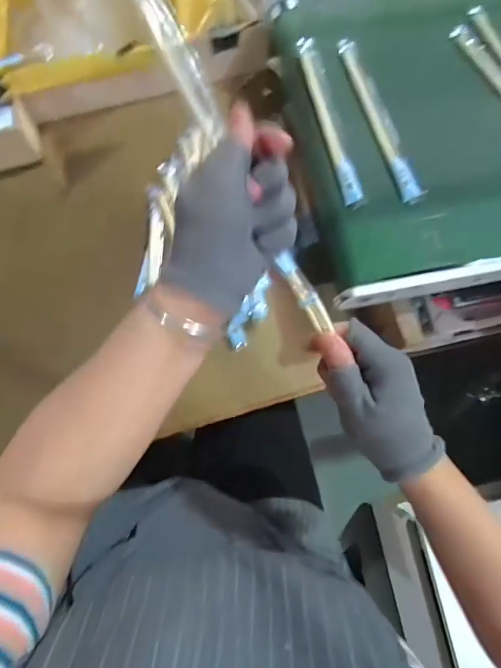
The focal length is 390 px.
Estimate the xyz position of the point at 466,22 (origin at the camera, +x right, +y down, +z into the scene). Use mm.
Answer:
(272, -392, 487)

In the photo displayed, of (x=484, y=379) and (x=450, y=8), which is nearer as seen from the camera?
(x=450, y=8)

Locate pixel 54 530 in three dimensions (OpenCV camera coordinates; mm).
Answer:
(-127, 127, 250)

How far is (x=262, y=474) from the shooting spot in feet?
1.730

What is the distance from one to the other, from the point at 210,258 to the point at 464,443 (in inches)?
41.96

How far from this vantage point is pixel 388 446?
0.279 m

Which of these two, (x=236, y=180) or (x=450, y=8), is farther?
(x=450, y=8)

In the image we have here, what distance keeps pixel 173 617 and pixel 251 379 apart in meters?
0.289

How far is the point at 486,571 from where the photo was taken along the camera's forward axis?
0.277 m

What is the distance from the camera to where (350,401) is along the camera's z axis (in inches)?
11.20

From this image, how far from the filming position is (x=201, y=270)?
23.6cm

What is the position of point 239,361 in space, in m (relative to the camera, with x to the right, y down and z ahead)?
(-0.015, 0.037, 0.512)

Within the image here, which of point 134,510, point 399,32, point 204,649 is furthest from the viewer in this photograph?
point 399,32

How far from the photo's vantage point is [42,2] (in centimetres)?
59.9

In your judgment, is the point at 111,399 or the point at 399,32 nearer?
the point at 111,399

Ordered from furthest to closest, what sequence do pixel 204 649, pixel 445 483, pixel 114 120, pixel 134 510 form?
pixel 114 120, pixel 134 510, pixel 445 483, pixel 204 649

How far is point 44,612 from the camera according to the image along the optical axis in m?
0.230

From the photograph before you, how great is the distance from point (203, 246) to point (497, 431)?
1.041 metres

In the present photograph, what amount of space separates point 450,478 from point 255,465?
28.2 cm

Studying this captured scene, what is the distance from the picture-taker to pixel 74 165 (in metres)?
0.621

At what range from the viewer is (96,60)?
0.573m

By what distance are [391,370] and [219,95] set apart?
51.6cm

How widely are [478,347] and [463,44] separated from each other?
72.8cm
